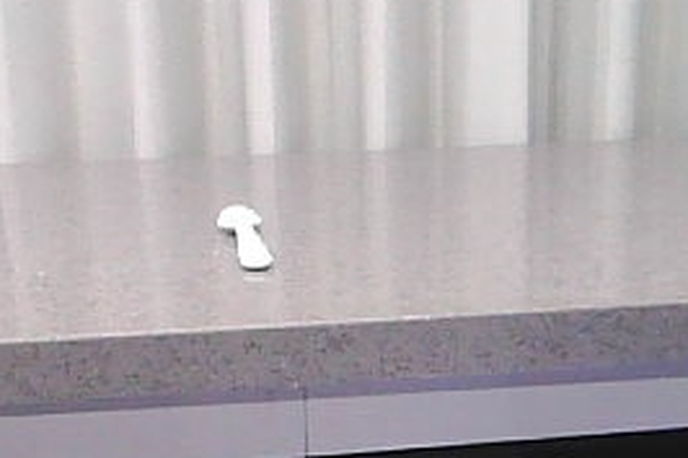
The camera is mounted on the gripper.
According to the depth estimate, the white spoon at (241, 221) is 0.95 m from the camera.
